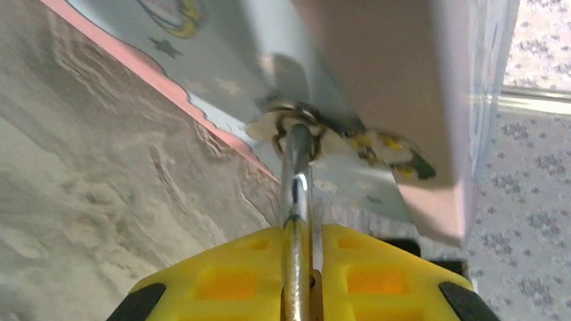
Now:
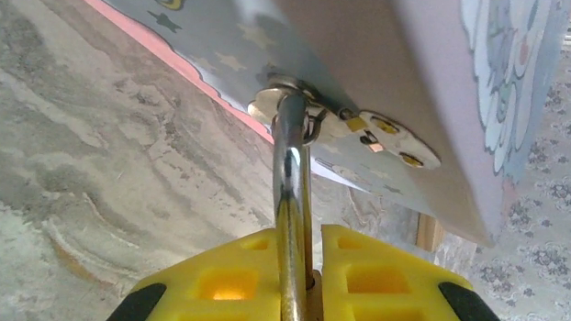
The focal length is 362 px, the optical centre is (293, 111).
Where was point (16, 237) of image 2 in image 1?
out of view
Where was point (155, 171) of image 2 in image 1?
[100, 275]
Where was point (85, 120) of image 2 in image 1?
[25, 230]
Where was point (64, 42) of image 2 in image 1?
[9, 147]
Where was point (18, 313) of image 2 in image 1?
out of view
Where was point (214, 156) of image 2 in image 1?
[166, 249]
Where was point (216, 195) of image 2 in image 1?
hidden
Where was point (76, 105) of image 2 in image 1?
[15, 215]
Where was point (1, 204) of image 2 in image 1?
out of view
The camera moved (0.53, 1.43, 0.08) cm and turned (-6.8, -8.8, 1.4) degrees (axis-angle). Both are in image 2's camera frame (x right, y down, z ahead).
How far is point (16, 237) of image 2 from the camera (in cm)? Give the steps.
Same point in image 1: out of view, so can't triangulate
Estimated depth ≈ 7.7 cm
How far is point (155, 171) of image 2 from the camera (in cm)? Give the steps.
Same point in image 1: (100, 275)
Lens distortion: small
Corrected for the turn = (100, 275) rotated by (6.8, 8.8, -1.4) degrees = (176, 221)
Parallax in y = 221 - 171 = 50 px
Pixels from centre = 221 - 111 = 110 px
Depth = (focal length * move down - pixels from centre * move ahead) / parallax = (362 * 1.43 - 110 * 0.08) / 50 = (517.66 - 8.8) / 50 = 508.86 / 50 = 10.2 cm
